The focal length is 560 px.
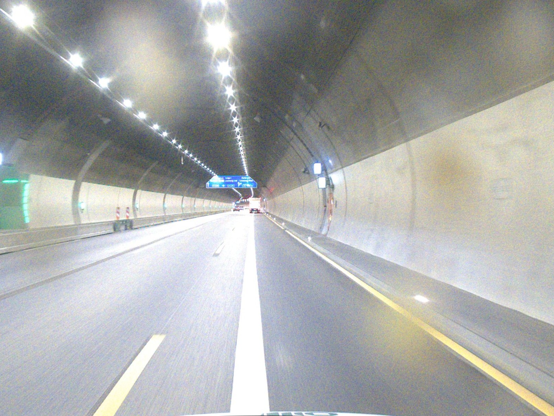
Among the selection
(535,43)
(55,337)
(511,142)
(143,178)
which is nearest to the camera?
(55,337)

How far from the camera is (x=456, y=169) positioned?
1124 centimetres

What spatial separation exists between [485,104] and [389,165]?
7.07 m

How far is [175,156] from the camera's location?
6464 cm

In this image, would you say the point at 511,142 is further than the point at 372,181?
No

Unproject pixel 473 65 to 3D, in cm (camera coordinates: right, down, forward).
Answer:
(323, -223, 926)

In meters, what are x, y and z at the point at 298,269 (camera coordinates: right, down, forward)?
(0.54, 1.46, 14.04)

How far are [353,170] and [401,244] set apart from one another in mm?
7660

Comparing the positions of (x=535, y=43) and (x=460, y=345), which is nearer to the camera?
(x=460, y=345)

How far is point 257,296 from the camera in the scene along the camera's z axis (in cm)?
961

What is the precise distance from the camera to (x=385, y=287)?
1048cm

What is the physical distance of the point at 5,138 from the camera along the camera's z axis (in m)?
26.2

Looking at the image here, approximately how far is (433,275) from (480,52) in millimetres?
4658

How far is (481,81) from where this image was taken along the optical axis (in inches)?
366

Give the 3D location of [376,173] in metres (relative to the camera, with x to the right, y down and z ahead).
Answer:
(3.20, -1.07, 18.11)

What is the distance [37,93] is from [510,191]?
2243 centimetres

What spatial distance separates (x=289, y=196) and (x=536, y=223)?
5255 cm

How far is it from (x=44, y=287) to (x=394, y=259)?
880 centimetres

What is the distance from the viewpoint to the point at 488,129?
9.53 meters

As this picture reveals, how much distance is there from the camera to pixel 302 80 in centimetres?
2052

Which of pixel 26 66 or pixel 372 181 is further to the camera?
pixel 26 66

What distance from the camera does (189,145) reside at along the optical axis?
201 feet

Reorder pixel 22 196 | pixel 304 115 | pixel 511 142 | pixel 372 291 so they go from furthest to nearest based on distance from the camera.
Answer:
pixel 22 196
pixel 304 115
pixel 372 291
pixel 511 142
